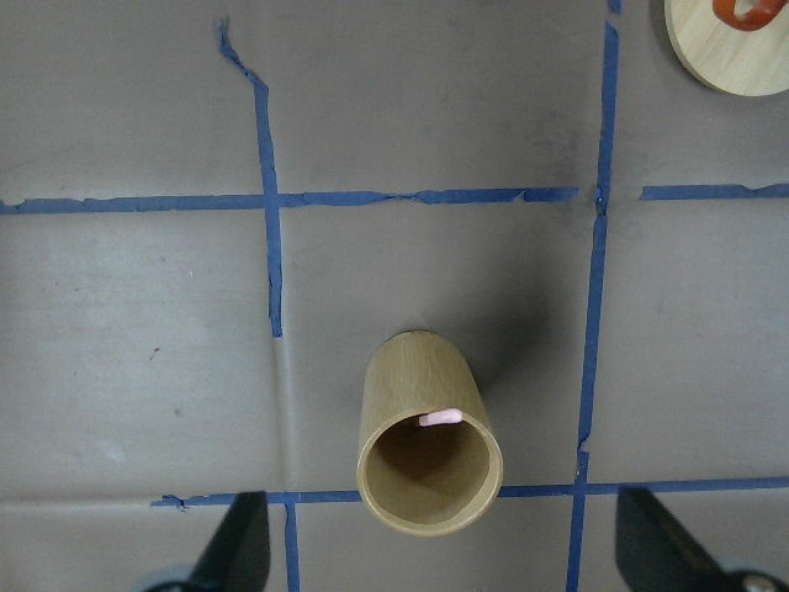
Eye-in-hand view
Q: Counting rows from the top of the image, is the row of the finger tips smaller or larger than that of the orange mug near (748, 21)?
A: The row number is larger for the finger tips.
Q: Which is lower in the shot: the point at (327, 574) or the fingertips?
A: The point at (327, 574) is lower in the shot.
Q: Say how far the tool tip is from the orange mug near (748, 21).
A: About 28.1 cm from the orange mug near (748, 21).
